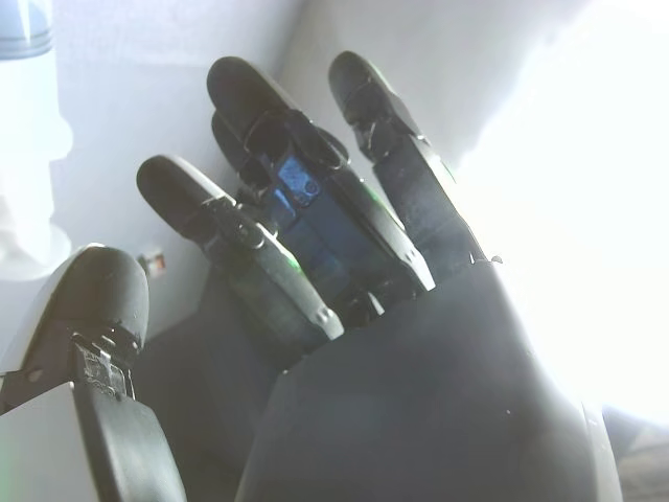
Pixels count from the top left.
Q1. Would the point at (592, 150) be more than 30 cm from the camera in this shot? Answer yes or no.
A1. yes

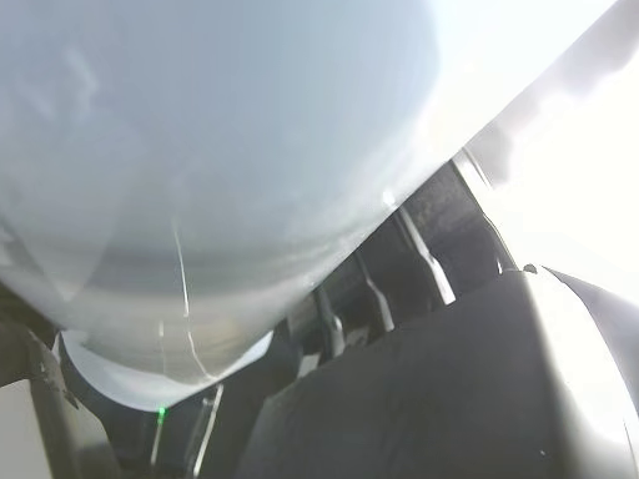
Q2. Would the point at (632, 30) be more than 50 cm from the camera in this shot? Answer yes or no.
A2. no

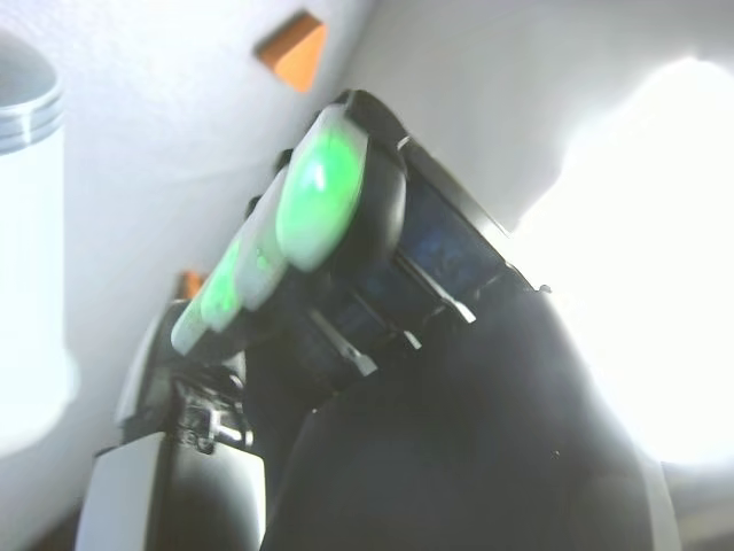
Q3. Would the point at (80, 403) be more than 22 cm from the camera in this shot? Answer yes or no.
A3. yes

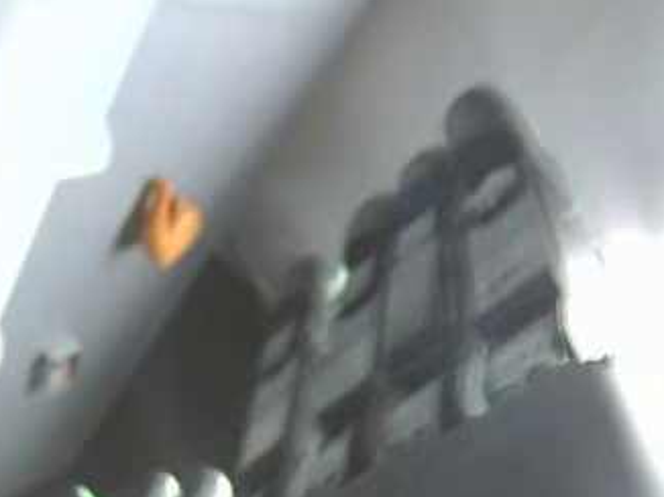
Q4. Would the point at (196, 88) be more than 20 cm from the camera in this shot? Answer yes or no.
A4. yes

